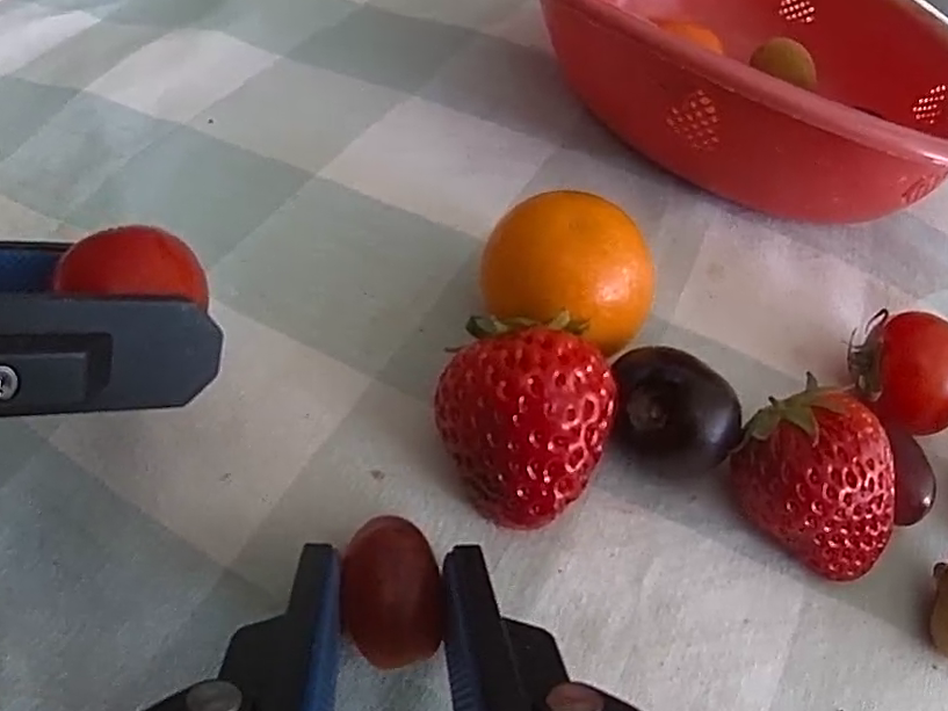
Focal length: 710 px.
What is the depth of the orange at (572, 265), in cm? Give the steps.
Physical size ≈ 3.5 cm
Edges: (490, 238), (653, 292)
Apparent size = √((653 - 490)² + (292 - 238)²) = 172 px
Depth = focal length × physical size / apparent size = 710 × 3.5 / 172 = 14.4 cm
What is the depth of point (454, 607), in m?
0.100
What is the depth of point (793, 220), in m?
0.189
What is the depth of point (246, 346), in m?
0.158
